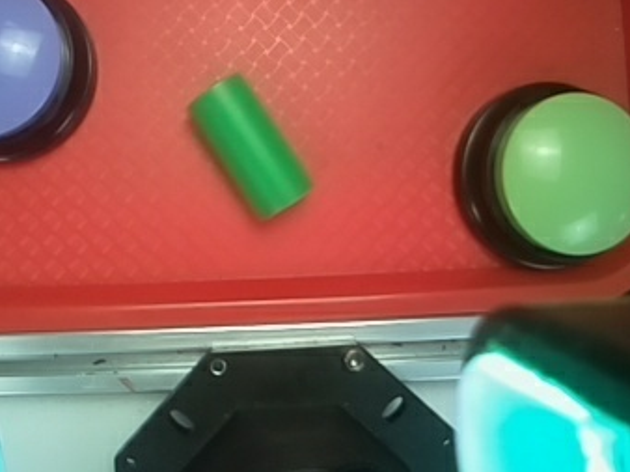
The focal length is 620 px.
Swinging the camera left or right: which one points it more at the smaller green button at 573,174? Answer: right
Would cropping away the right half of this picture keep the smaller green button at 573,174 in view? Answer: no
